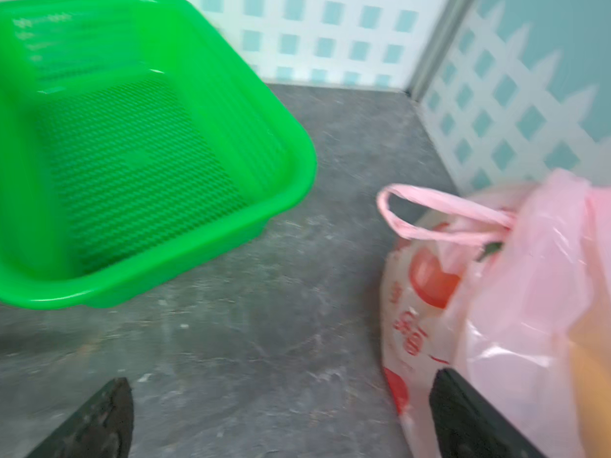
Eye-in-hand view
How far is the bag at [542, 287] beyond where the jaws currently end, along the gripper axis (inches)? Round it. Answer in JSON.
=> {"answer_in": 3}
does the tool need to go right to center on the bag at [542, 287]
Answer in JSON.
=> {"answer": true}
